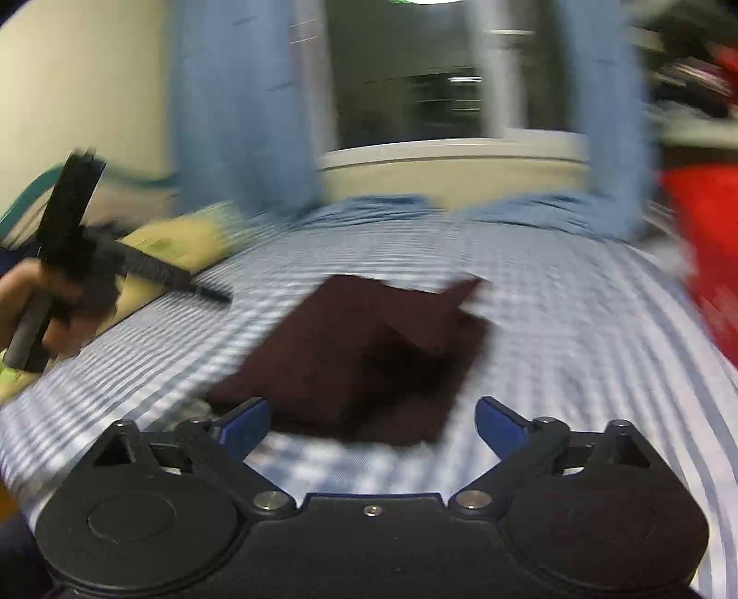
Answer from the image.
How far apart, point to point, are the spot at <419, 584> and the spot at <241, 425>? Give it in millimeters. Somewhere around 84 millimeters.
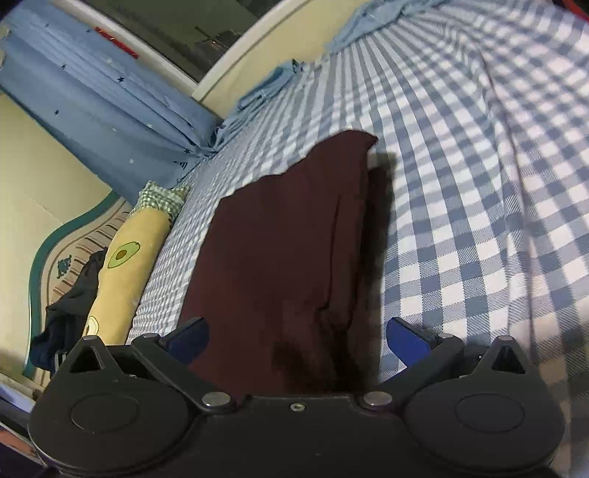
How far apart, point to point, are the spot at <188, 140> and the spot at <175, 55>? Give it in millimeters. Somewhere around 548 millimeters.
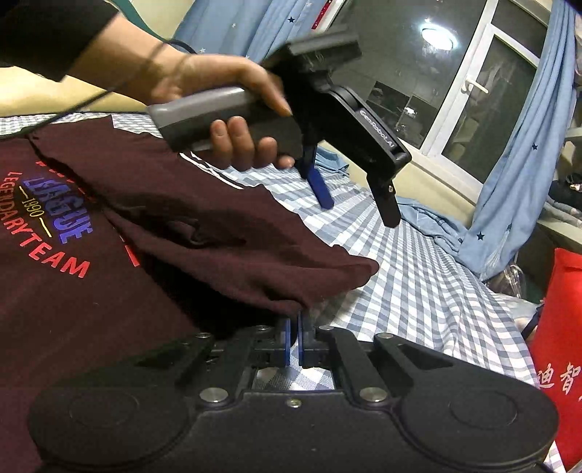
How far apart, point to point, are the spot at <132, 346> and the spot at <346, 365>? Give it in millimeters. Somewhere around 140 millimeters.
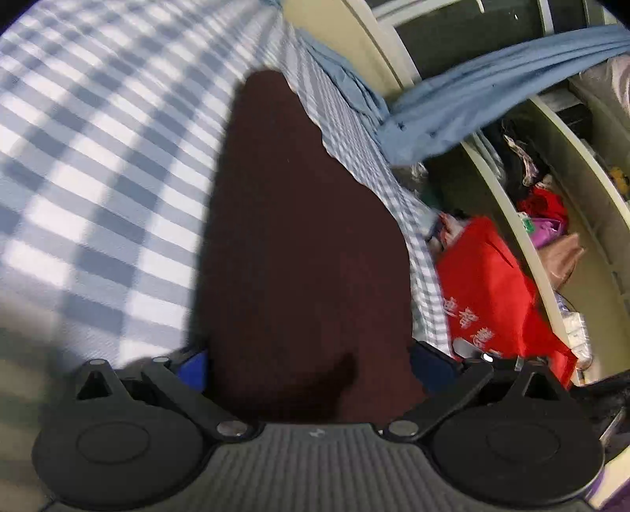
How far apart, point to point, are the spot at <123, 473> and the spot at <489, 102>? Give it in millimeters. Somewhere around 1415 millimeters.
